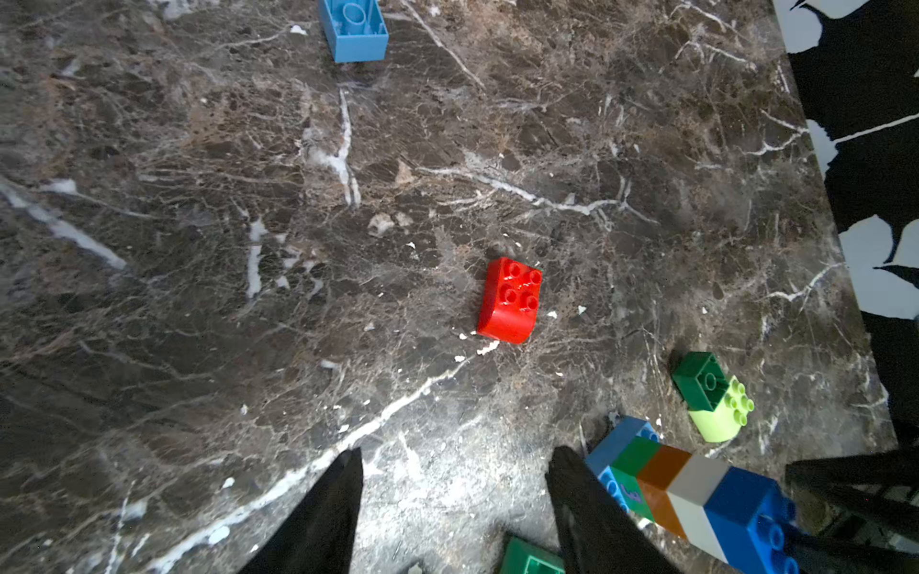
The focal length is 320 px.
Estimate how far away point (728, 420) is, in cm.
26.7
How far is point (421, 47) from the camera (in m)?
0.230
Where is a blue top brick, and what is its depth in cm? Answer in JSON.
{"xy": [747, 502], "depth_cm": 15.5}
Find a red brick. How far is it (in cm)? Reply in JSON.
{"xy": [509, 300], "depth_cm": 20.3}
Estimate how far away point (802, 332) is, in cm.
36.4
